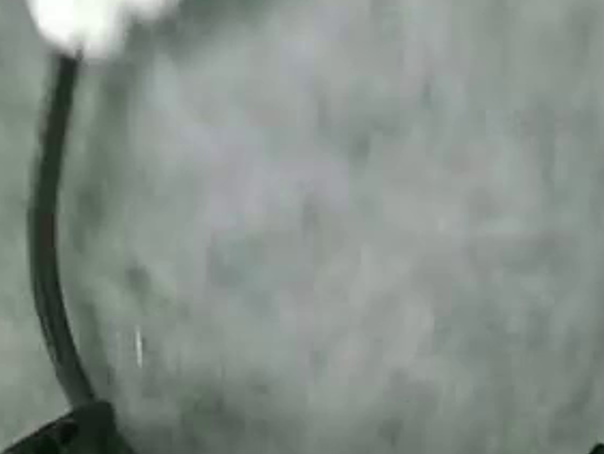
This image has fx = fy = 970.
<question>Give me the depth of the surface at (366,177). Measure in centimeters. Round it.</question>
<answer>approx. 13 cm</answer>
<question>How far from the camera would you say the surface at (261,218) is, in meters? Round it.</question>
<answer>approx. 0.13 m</answer>
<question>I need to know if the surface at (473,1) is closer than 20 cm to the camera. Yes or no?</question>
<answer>yes</answer>
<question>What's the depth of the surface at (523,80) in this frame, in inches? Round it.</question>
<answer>approx. 5 in</answer>
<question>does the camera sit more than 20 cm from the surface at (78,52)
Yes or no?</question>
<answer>no</answer>
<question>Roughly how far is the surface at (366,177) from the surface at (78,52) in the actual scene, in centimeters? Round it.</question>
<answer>approx. 4 cm</answer>
